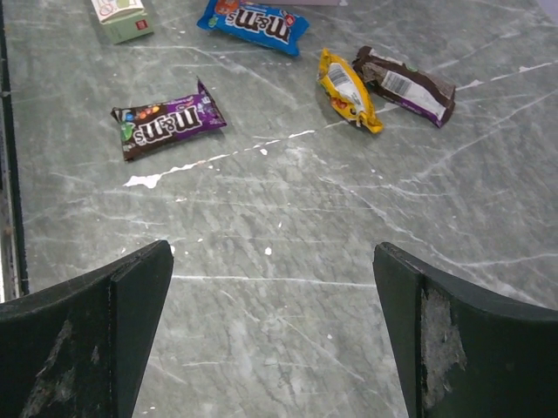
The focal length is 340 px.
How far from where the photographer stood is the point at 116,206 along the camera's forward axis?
1.146ft

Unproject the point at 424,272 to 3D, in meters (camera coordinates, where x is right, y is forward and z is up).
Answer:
(0.043, 0.106, -0.020)

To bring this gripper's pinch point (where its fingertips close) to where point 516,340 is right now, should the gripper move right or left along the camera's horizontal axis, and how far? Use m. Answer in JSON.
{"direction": "right", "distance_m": 0.045}

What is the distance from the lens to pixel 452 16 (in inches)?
18.44

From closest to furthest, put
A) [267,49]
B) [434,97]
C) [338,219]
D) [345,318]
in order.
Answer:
1. [345,318]
2. [338,219]
3. [434,97]
4. [267,49]

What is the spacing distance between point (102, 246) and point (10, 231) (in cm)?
9.7

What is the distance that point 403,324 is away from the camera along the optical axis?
116 mm

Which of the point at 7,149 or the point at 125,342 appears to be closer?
the point at 125,342

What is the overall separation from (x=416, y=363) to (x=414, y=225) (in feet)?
0.881

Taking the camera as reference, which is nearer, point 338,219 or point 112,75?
point 338,219

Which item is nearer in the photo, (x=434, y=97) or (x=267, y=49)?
(x=434, y=97)

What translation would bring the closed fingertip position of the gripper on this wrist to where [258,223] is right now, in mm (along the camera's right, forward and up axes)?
(-24, 200, 0)

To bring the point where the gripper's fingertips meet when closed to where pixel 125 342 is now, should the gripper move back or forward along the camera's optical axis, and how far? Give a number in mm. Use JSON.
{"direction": "back", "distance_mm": 45}

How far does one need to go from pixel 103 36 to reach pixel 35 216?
0.244m

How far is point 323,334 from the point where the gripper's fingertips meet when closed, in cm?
19.6

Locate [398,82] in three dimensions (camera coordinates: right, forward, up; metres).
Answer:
(0.129, 0.388, 0.142)

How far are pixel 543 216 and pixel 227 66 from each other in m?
0.399

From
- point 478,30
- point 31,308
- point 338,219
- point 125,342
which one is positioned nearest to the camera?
point 31,308

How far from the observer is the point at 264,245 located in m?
0.341

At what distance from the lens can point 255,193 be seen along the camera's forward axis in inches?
14.21

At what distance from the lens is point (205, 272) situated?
0.330 meters

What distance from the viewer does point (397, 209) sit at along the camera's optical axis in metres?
0.361

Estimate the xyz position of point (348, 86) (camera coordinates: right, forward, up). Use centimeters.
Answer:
(6.8, 36.8, 12.9)

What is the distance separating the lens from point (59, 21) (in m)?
0.437

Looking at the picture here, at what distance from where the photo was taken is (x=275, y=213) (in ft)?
1.160

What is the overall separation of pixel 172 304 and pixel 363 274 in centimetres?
18.3

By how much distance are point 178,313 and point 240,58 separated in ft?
1.009
